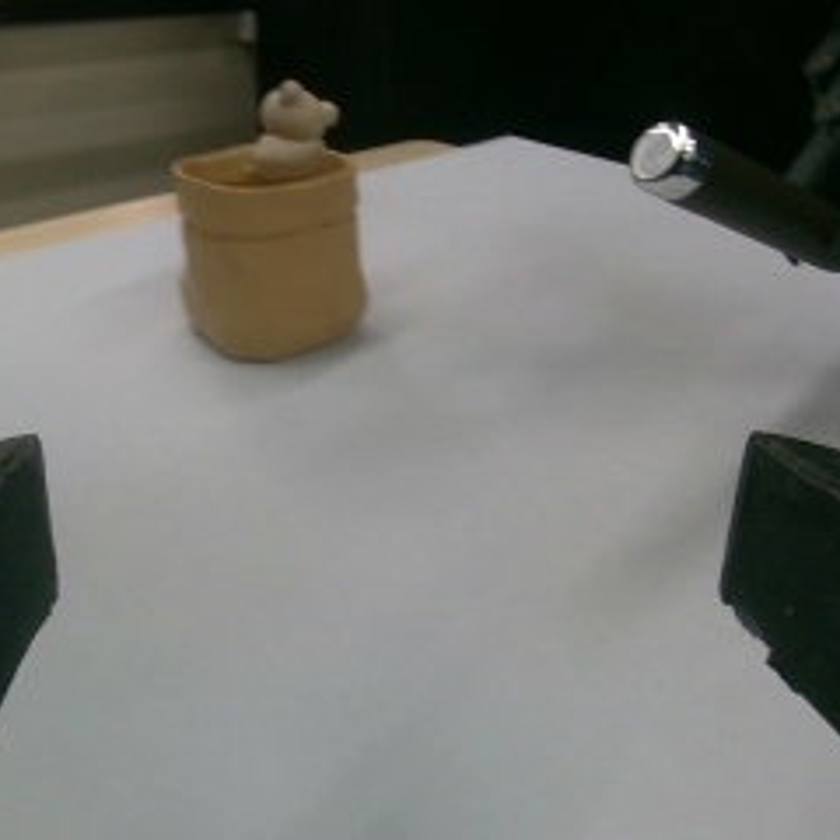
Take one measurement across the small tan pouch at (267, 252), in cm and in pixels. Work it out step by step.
Real span ≈ 7.3 cm
Edge pixels: (187, 260), (358, 245)
Span in the image = √((358 - 187)² + (260 - 245)²) = 172 px
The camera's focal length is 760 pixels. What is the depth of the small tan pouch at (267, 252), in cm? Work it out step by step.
Depth = focal length × real span / span in the image = 760 × 7.3 / 172 = 32.3 cm
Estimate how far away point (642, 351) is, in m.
0.353
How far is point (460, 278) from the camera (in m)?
0.416
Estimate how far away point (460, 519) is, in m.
0.251
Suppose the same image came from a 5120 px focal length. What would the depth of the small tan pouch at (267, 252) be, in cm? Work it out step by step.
Depth = focal length × real span / span in the image = 5120 × 7.3 / 172 = 217.3 cm
